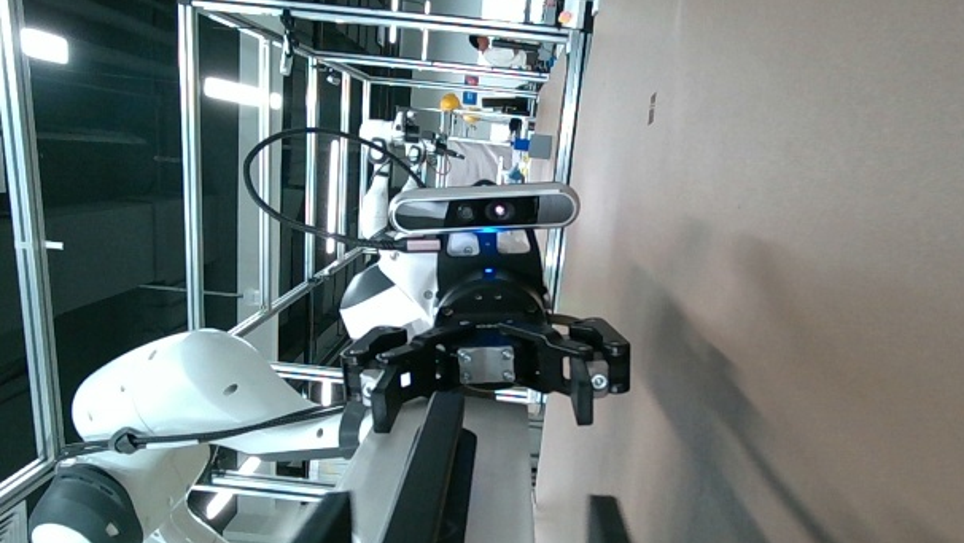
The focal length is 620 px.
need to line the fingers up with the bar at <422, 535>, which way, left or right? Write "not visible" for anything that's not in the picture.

left

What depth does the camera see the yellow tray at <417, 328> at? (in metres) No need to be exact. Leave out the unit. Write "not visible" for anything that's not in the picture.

not visible

